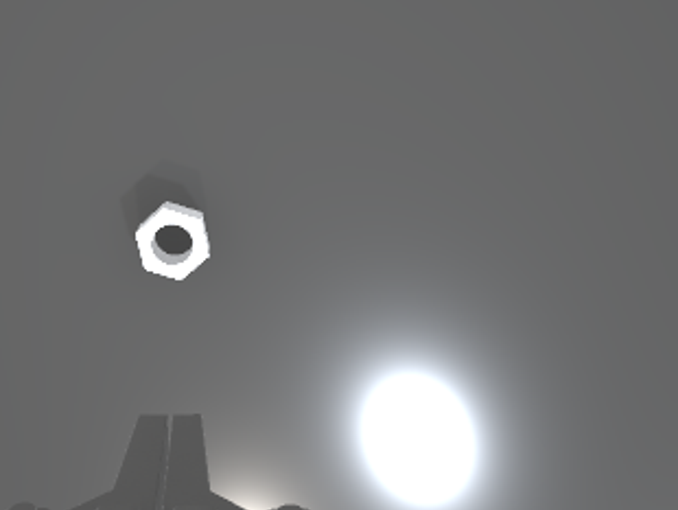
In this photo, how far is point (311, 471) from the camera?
0.295 meters

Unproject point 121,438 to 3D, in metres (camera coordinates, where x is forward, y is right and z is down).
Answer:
(0.274, -0.100, 0.084)

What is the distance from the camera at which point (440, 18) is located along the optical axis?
0.245m

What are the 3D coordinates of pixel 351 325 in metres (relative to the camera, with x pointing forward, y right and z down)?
(0.276, 0.005, 0.030)

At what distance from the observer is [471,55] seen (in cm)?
25.1

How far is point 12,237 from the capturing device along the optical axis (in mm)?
239

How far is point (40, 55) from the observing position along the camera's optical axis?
0.222 metres

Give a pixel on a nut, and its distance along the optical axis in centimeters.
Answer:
(165, 259), 24.5 centimeters

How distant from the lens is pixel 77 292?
25.1cm

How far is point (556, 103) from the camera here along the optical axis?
0.262 meters

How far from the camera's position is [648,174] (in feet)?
0.915
